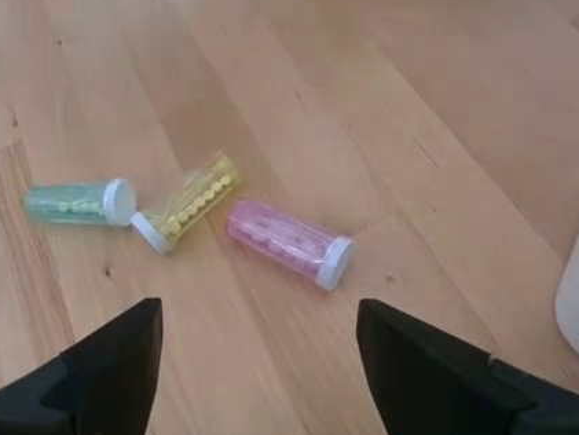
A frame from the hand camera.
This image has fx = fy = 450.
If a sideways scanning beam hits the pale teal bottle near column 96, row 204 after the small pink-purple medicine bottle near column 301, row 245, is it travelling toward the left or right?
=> Left
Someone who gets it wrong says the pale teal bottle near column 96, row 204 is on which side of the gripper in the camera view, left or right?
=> Right
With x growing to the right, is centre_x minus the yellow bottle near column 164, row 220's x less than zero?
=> No
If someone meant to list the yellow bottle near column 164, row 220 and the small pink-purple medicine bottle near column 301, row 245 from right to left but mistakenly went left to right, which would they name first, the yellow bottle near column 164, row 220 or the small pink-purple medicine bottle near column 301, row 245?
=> The yellow bottle
